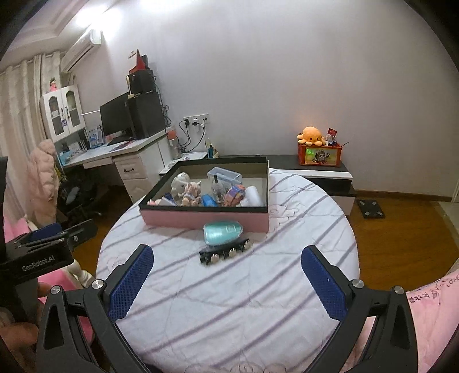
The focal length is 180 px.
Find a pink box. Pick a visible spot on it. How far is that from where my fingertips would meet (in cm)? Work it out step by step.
Where the fingertips would meet: pixel (227, 245), depth ~ 12.9 cm
Pink box: pixel (254, 219), depth ~ 31.7 cm
Ahead = object depth - fingertip depth = 31.7 - 12.9 = 18.8 cm
Right of the fingertips ~ 5.0 cm
Down from the fingertips ~ 0.5 cm
Distance = sqrt(ahead**2 + right**2 + down**2) = sqrt(18.8**2 + 5.0**2 + 0.5**2) = 19.5 cm
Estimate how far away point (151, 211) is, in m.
0.363
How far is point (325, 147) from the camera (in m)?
1.095
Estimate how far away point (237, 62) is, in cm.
108.3
